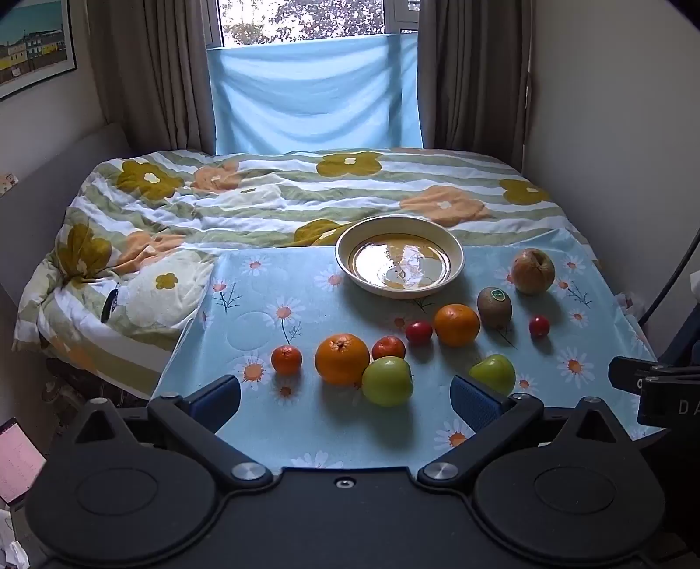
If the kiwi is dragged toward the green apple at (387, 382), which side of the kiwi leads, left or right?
left
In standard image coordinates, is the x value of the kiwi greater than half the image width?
yes
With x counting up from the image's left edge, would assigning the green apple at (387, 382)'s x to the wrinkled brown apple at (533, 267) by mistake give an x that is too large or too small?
too small
